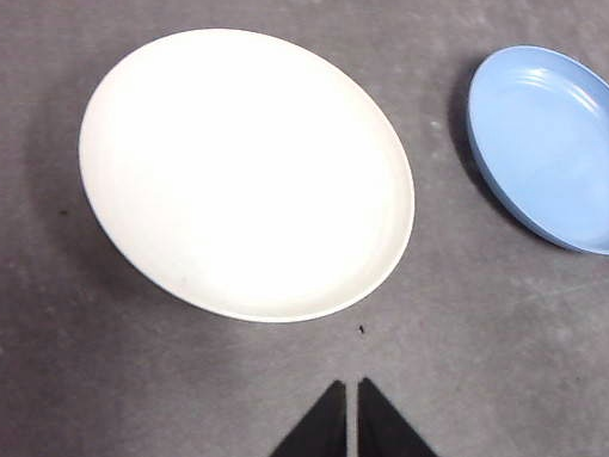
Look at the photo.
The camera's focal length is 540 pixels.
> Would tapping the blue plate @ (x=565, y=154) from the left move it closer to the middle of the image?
No
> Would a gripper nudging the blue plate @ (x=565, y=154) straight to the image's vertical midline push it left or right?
Left
